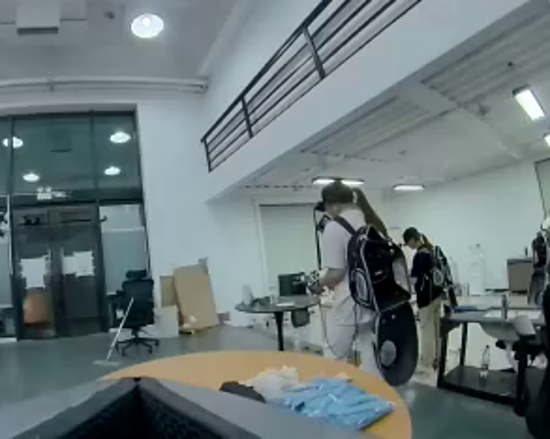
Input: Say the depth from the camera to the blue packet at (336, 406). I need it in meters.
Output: Roughly 0.632 meters.
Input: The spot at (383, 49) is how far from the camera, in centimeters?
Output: Roughly 236.5 centimeters.
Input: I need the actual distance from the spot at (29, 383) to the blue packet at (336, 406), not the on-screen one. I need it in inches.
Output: Roughly 119.3 inches.
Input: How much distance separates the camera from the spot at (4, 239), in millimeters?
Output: Roughly 3137 millimeters.
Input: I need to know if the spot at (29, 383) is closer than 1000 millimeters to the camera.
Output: No.
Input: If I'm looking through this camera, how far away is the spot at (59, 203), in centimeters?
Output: Roughly 380.0 centimeters.
